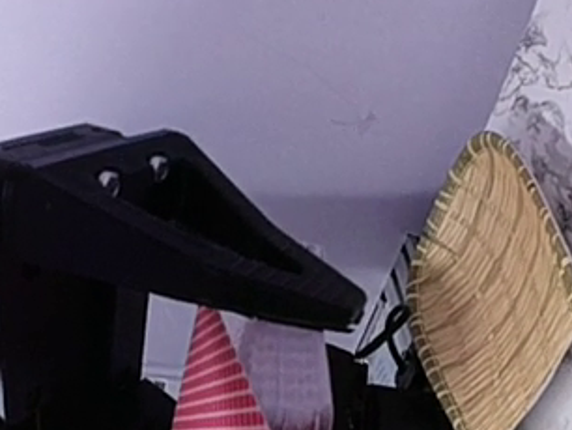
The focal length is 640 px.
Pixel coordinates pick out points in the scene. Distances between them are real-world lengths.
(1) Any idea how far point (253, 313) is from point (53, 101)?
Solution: 47.2 cm.
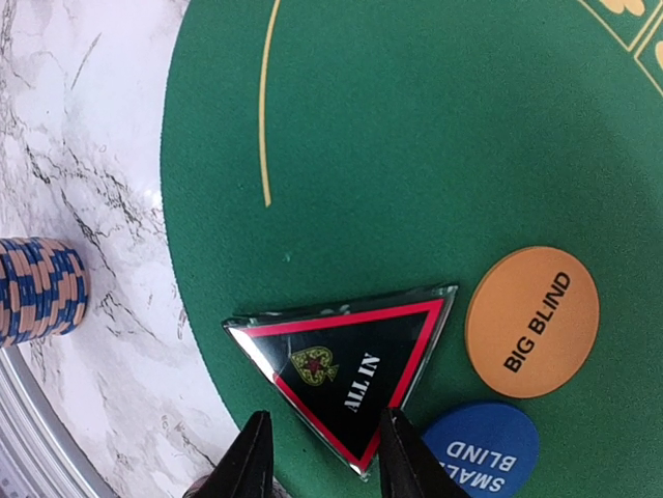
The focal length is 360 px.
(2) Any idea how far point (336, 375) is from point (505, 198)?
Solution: 7.3 cm.
